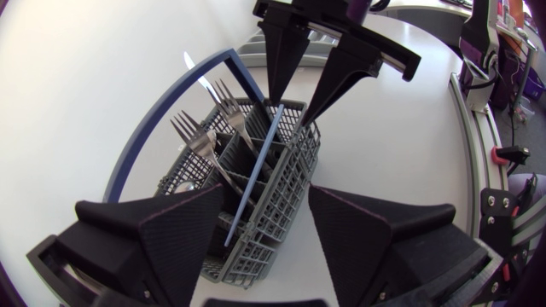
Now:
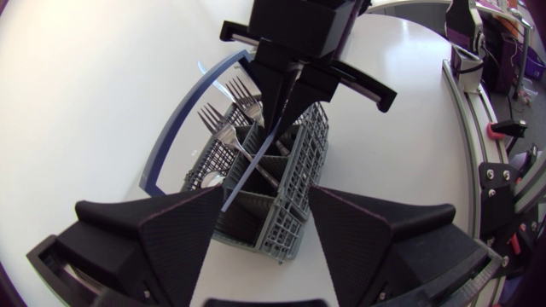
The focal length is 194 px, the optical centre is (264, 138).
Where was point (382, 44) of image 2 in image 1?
hidden
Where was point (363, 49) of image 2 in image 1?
hidden
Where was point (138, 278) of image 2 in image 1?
on the gripper
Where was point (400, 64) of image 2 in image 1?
hidden
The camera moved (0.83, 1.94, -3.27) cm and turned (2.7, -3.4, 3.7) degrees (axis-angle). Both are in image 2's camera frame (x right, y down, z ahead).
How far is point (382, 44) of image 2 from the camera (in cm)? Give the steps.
Same point in image 1: hidden, so can't triangulate
Depth ≈ 45.4 cm
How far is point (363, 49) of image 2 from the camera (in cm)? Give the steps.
Same point in image 1: hidden, so can't triangulate
Depth ≈ 47.7 cm
